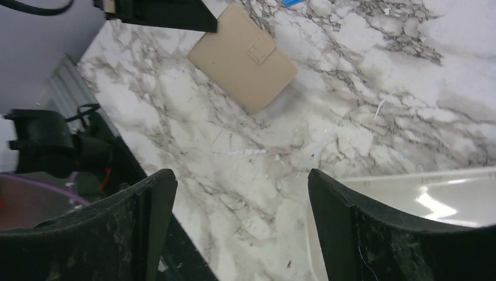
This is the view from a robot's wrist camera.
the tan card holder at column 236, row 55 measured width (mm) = 92
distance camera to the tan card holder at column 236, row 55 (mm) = 266
